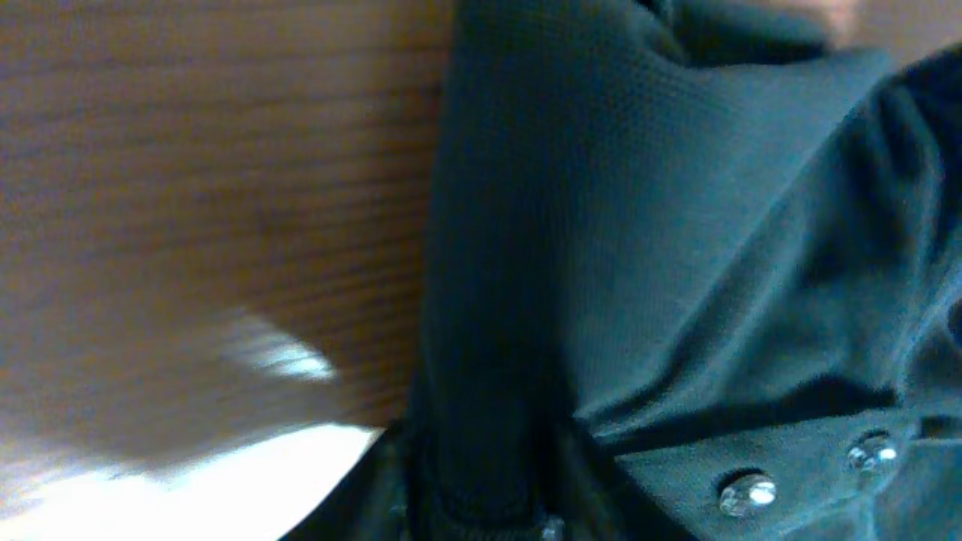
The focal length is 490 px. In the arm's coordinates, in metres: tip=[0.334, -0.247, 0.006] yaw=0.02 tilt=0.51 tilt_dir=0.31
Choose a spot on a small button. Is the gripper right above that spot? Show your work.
Small button: pixel (753, 487)
Where the gripper would land: (479, 443)
Offset right in the image ≈ 0.077 m
Offset up in the image ≈ -0.034 m
Image right, in the arm's axes = (cos(yaw), sin(yaw)) = (cos(0.02), sin(0.02)) = (1.000, 0.020)
Image up, in the arm's axes = (-sin(yaw), cos(yaw)) = (-0.020, 1.000)
Move = offset right × image right + offset up × image up = 0.077 × (1.000, 0.020) + (-0.034) × (-0.020, 1.000) = (0.078, -0.032) m
Target = tip + move = (0.334, -0.247) + (0.078, -0.032) = (0.412, -0.279) m
Length of the move = √(0.078² + (-0.032)²) = 0.084 m
Lined up (within 0.02 m)? 0.084 ≥ 0.02, so no
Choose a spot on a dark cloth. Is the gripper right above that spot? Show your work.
Dark cloth: pixel (696, 241)
Where the gripper would land: (479, 443)
Offset right in the image ≈ 0.052 m
Offset up in the image ≈ 0.035 m
Image right, in the arm's axes = (cos(yaw), sin(yaw)) = (cos(0.02), sin(0.02)) = (1.000, 0.020)
Image up, in the arm's axes = (-sin(yaw), cos(yaw)) = (-0.020, 1.000)
Move = offset right × image right + offset up × image up = 0.052 × (1.000, 0.020) + 0.035 × (-0.020, 1.000) = (0.051, 0.036) m
Target = tip + move = (0.334, -0.247) + (0.051, 0.036) = (0.385, -0.211) m
Length of the move = √(0.051² + 0.036²) = 0.062 m
Lined up (within 0.02 m)? 0.062 ≥ 0.02, so no
